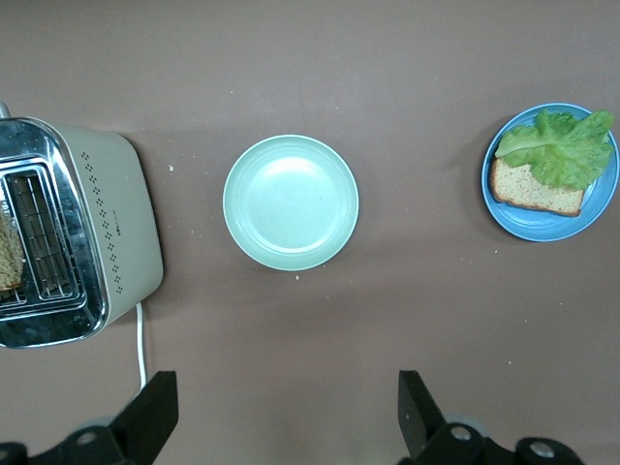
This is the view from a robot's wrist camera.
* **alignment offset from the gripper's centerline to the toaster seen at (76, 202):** left: 240 mm, up: 77 mm
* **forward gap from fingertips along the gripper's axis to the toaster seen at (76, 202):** 235 mm
